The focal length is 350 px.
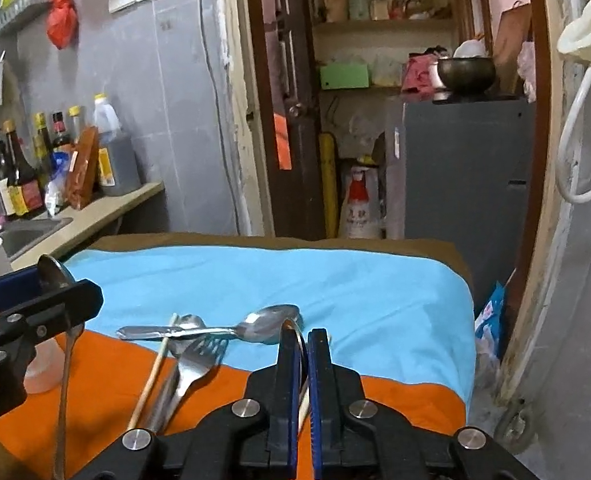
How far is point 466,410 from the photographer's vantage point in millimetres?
224

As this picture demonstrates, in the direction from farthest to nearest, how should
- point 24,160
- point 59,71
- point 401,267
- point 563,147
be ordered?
point 59,71
point 24,160
point 563,147
point 401,267

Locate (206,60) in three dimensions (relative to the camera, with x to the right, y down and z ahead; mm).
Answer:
(-194, -393, 678)

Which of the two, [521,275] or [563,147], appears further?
[521,275]

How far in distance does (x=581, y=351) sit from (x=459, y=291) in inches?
26.28

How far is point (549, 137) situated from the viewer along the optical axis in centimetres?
60.7

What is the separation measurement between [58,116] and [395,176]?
44.51 inches

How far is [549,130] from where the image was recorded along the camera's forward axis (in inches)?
23.96

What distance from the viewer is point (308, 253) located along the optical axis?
360 millimetres

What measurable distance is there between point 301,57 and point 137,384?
1.449m

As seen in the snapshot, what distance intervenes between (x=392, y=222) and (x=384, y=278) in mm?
1122

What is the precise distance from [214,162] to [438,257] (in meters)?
0.578

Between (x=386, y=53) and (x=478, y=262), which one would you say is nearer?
(x=478, y=262)

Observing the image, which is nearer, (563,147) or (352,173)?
(563,147)

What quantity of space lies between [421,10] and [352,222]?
1259mm

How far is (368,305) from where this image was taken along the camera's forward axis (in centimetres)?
29.7

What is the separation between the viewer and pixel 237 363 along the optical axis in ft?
0.862

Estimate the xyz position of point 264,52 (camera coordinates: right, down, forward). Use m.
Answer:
(-0.075, -0.455, 0.761)

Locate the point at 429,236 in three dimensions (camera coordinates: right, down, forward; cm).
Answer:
(44.3, -1.5, 110.7)

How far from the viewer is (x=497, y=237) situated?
1059 millimetres

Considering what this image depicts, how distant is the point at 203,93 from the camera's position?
713mm

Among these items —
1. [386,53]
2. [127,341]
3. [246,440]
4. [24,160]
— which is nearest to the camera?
[246,440]

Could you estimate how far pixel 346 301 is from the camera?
0.305 meters
